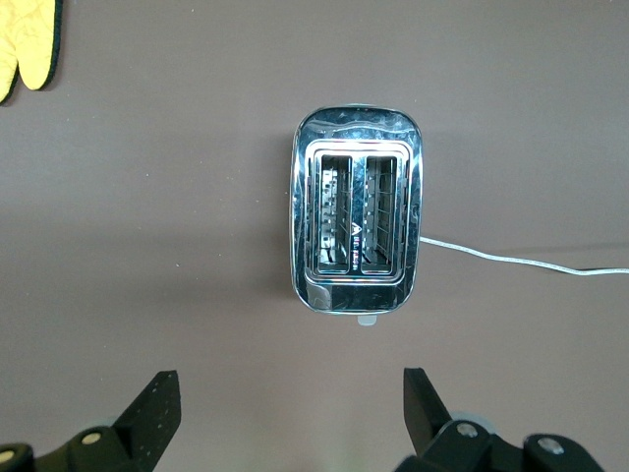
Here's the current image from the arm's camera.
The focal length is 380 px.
**is the point at (x=548, y=89) further away than 100 cm from cam**
no

**If I'm looking through this camera, how far away is the point at (x=256, y=347), in cm?**
~66 cm

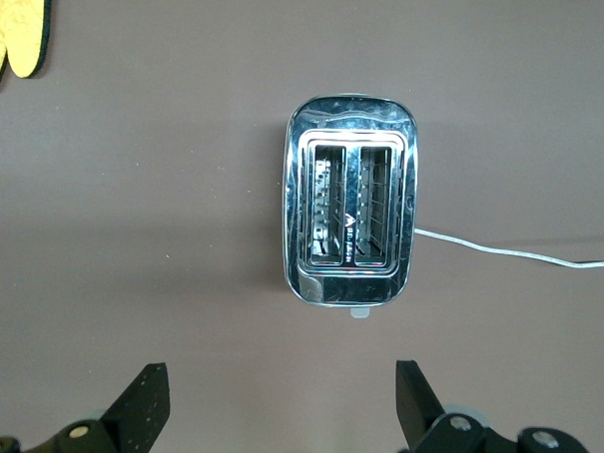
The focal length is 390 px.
**is the point at (x=520, y=162) further away than 30 cm from cam**
yes

**If I'm looking through this camera, how far away is the point at (x=116, y=333), in cm?**
~66 cm

